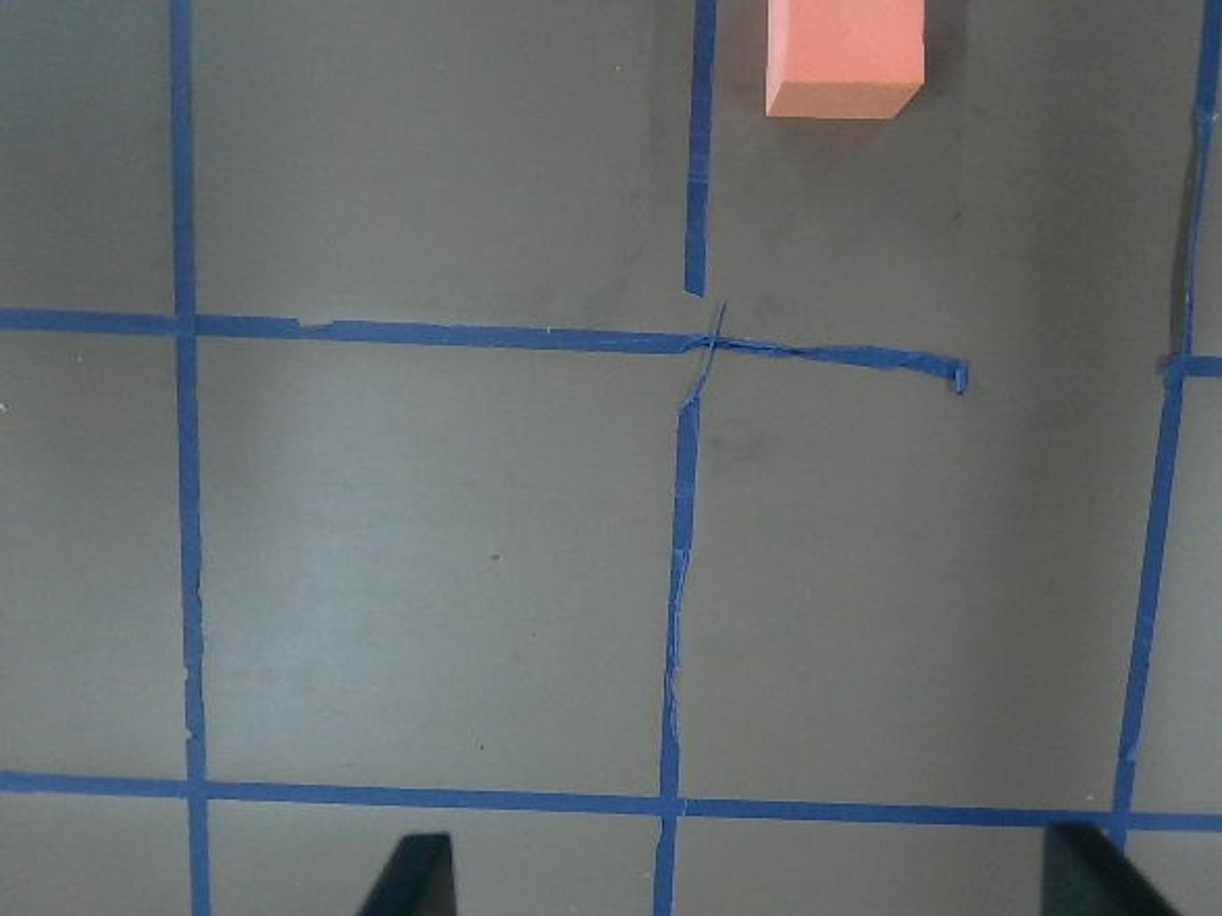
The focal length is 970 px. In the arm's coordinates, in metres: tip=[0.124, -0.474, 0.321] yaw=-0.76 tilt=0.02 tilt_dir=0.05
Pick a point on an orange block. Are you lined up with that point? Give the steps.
Orange block: pixel (844, 57)
Where the gripper would land: (690, 562)
Offset right in the image ≈ 0.067 m
Offset up in the image ≈ 0.217 m
Image right, in the arm's axes = (cos(yaw), sin(yaw)) = (cos(-0.76), sin(-0.76)) = (0.725, -0.689)
Image up, in the arm's axes = (-sin(yaw), cos(yaw)) = (0.689, 0.725)
Move = offset right × image right + offset up × image up = 0.067 × (0.725, -0.689) + 0.217 × (0.689, 0.725) = (0.198, 0.111) m
Goal = tip + move = (0.124, -0.474) + (0.198, 0.111) = (0.322, -0.363) m
Length of the move = √(0.198² + 0.111²) = 0.227 m
Lined up (within 0.02 m)? 0.227 ≥ 0.02, so no
